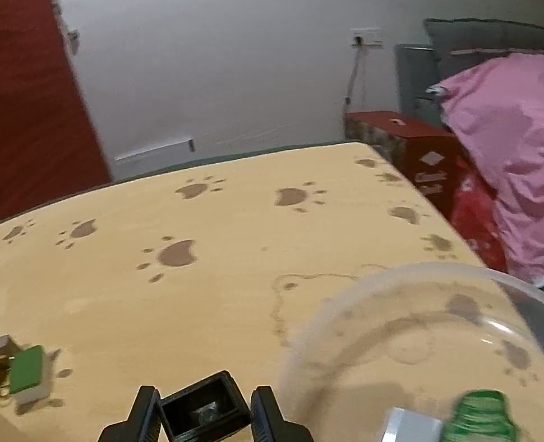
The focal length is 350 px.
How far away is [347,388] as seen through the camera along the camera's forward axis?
0.18 m

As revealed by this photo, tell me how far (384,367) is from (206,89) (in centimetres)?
161.5

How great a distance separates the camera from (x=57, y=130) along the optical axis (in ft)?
3.72

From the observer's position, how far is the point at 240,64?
154.8cm

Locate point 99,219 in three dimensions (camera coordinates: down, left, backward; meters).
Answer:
(-0.010, 0.221, -0.413)

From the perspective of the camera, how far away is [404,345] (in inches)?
8.06

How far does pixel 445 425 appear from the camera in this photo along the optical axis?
131 mm

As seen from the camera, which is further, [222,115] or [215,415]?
[222,115]

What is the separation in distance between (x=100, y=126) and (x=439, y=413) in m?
1.81

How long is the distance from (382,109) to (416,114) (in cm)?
21.6

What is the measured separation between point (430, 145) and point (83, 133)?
145.1 cm

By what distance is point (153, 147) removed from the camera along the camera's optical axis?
5.501 feet

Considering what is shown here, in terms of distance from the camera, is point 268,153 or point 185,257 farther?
point 268,153

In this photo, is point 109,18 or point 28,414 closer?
point 28,414

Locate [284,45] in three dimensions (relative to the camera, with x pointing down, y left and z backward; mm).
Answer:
(-855, -95, -1529)

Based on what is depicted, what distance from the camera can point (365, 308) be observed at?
0.777 feet

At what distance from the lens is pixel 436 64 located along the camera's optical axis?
146.6 centimetres

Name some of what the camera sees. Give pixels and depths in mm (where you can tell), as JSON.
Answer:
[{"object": "clear bowl", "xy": [543, 304]}, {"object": "small black cap", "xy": [204, 412], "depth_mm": 99}]
